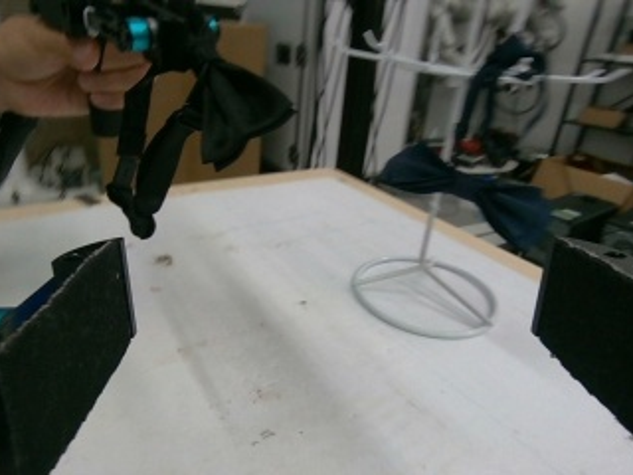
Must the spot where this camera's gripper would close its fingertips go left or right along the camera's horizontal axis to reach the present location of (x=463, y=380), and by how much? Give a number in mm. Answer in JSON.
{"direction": "right", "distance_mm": 107}

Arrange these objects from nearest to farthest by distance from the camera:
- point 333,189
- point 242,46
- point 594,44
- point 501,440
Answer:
point 501,440 < point 333,189 < point 242,46 < point 594,44

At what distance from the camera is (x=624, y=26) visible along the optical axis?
269.1 centimetres

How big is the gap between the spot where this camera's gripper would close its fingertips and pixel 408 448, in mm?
202

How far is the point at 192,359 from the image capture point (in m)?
0.314

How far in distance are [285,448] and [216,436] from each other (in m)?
0.042

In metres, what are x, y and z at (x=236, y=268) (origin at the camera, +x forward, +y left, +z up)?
(0.440, 0.083, -0.032)

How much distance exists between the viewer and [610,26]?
8.998 ft

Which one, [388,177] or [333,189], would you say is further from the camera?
[333,189]

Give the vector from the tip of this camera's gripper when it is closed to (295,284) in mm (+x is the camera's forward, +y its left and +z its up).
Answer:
(309, 22, -39)

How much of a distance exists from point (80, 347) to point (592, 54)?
3.499 metres

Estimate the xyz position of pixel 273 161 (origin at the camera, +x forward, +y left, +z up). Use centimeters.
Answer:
(262.2, 26.3, 46.6)

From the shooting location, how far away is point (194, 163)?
2084 mm

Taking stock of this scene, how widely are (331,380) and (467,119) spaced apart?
206mm

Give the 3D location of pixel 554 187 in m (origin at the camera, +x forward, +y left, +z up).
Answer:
(2.475, -1.321, 0.281)

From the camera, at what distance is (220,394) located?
0.937ft

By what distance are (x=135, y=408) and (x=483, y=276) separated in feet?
1.191

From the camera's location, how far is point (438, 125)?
3.102 meters

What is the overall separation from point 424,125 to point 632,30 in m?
1.244

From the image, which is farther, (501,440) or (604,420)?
(604,420)

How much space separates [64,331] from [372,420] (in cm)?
25.2

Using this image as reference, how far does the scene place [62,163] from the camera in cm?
205.1

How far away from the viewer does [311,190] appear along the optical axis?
671 mm

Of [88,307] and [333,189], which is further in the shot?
[333,189]

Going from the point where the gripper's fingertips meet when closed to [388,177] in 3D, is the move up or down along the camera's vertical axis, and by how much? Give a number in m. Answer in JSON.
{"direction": "up", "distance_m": 0.050}

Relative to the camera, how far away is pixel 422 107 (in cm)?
307.5

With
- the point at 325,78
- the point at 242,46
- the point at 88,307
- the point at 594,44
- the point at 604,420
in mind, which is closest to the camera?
the point at 88,307
